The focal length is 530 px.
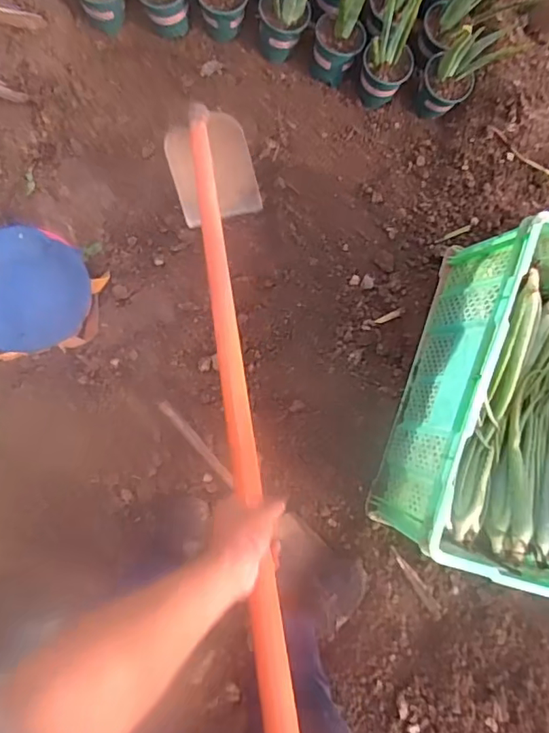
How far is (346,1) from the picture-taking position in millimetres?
1186

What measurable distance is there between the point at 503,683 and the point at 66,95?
1.674 m

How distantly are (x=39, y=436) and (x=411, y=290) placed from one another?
92.0 cm

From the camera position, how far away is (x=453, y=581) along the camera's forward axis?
4.037 ft

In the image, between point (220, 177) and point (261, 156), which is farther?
point (261, 156)

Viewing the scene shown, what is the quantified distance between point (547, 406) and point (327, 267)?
0.589m

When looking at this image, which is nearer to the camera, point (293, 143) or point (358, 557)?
point (358, 557)

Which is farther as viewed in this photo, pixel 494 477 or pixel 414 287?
pixel 414 287

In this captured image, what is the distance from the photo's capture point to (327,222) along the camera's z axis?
1309mm

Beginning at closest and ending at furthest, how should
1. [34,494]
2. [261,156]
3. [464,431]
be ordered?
[464,431] < [34,494] < [261,156]

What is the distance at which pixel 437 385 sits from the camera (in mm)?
1079

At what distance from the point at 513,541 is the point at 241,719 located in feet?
2.317

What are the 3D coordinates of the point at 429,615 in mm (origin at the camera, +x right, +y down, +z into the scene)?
(344, 553, 1174)

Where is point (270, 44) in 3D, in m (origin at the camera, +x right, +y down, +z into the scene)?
(-0.009, -0.774, 1.270)

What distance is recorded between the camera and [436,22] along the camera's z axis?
123.4 cm

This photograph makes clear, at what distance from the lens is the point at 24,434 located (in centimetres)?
118.6

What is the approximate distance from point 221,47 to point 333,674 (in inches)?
56.77

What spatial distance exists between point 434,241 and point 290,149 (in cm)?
42.3

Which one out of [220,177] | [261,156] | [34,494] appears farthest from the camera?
[261,156]

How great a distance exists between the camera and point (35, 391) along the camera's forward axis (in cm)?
119.5

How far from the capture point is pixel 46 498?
3.896 ft

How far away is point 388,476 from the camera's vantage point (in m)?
1.132

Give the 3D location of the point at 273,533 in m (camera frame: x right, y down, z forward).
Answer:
(-0.001, 0.178, 0.563)
